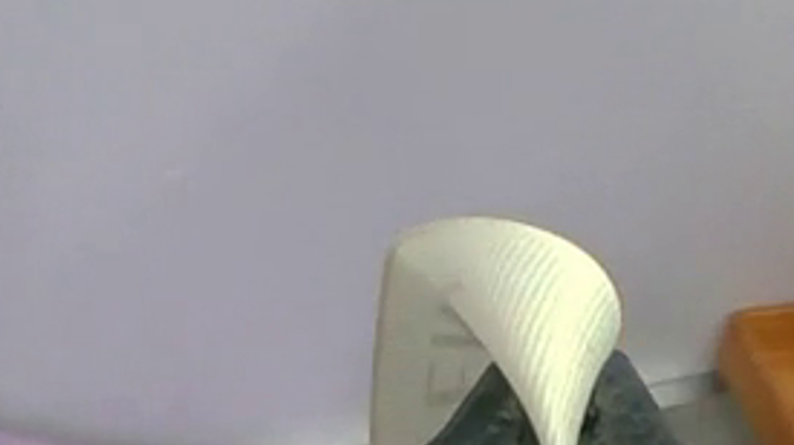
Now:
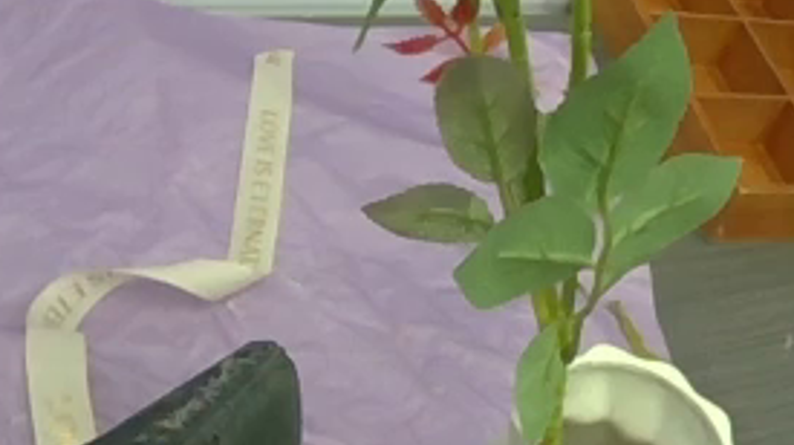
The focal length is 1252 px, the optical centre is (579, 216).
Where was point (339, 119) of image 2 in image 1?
out of view
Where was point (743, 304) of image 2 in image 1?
out of view
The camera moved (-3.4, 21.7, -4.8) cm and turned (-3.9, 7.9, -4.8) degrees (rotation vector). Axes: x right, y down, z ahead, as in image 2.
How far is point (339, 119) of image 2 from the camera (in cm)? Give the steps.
Same point in image 1: out of view, so can't triangulate
Estimated depth ≈ 74.2 cm
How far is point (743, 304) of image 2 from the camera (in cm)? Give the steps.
Same point in image 1: out of view, so can't triangulate
Estimated depth ≈ 77.4 cm
